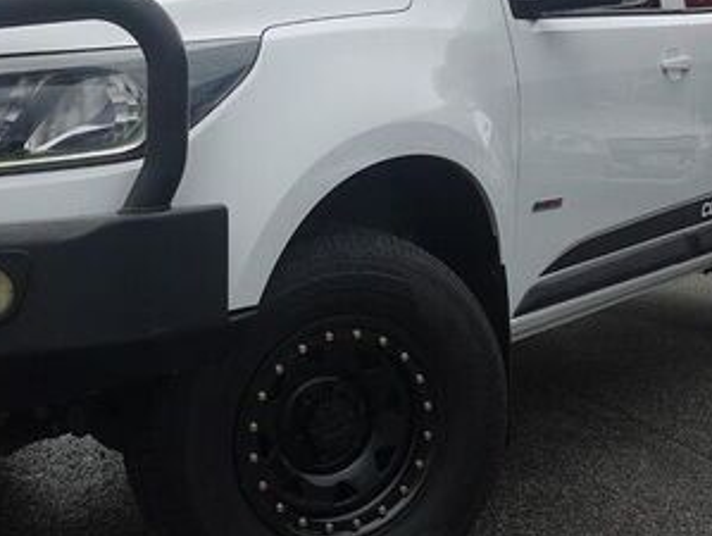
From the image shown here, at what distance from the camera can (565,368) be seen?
4.75 m

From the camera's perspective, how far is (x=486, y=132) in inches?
110

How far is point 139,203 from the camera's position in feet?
6.43

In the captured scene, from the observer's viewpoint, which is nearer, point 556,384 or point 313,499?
point 313,499

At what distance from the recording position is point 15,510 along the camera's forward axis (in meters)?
3.02

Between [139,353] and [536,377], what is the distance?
277cm

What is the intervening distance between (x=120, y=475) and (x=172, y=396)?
121 cm

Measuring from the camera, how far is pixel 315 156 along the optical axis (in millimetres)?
2270

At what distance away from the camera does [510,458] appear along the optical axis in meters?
3.62

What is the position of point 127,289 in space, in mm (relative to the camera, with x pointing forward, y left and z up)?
(1938, 371, -36)

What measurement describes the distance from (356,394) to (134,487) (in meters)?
0.50

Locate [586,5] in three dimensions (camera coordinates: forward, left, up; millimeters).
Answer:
(3191, -595, 682)

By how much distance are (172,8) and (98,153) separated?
36 cm

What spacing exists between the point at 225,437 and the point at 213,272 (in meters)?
0.37

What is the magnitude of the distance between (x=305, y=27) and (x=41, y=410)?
90 cm

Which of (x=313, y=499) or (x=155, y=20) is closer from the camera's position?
(x=155, y=20)

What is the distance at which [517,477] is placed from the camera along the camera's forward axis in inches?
136

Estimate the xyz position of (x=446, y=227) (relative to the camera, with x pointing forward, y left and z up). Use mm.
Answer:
(2878, -208, 97)

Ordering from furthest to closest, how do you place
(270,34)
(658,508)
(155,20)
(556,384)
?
(556,384), (658,508), (270,34), (155,20)

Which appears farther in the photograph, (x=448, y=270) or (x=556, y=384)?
(x=556, y=384)

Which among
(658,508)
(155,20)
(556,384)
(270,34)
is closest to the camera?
(155,20)

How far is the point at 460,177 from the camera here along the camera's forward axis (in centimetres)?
273

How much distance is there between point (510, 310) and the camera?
303 centimetres
